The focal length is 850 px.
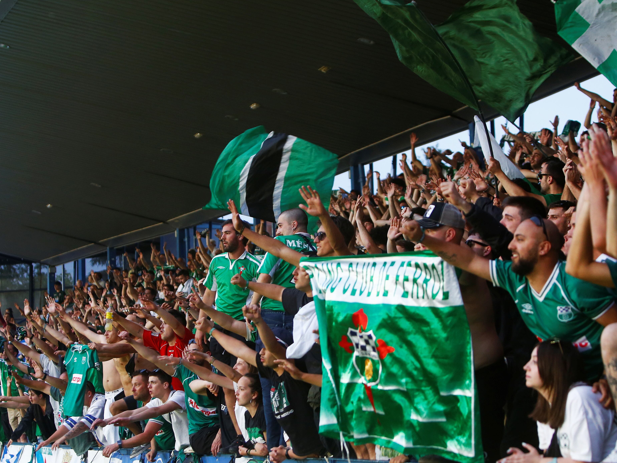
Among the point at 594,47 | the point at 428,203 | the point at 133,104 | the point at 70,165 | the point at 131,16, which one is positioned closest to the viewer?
the point at 594,47

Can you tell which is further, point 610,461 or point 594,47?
point 594,47

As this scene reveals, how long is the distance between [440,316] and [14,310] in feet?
102

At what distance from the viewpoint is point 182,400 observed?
8260mm

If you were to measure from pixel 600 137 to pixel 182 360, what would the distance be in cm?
500

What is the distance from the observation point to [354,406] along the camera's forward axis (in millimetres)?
4998

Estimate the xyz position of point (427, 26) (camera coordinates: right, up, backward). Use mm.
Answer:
(937, 1609, -6723)

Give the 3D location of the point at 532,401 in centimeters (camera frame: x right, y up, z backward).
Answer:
(113, -86, -435)

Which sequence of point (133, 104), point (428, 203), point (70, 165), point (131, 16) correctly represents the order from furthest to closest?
point (70, 165)
point (133, 104)
point (131, 16)
point (428, 203)

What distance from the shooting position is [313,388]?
5871 mm

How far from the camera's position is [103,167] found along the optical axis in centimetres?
1780

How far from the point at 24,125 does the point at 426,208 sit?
37.1ft

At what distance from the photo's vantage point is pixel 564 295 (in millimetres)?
3988

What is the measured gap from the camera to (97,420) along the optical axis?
29.6ft

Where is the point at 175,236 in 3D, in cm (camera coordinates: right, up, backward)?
(-365, -13, -2314)

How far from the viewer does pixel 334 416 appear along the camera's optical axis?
5098mm

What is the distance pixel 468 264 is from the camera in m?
4.43

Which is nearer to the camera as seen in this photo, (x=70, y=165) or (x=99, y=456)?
(x=99, y=456)

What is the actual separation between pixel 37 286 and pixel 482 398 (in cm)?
3046

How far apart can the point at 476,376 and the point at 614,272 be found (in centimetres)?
115

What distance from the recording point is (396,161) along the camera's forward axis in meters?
15.4

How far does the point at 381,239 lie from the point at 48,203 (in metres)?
16.0

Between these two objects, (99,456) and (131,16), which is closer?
(99,456)
